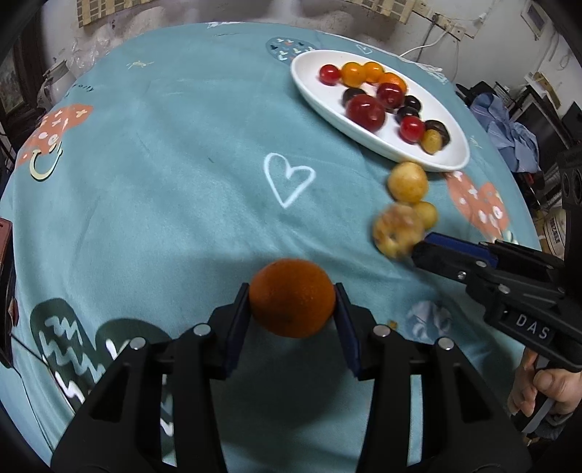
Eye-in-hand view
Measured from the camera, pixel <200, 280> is 129 mm away.
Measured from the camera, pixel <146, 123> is 171 mm away.
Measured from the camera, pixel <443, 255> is 111 mm away.
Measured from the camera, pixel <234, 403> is 100 mm away.
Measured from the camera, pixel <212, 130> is 181 mm away.
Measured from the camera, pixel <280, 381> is 111 mm away.
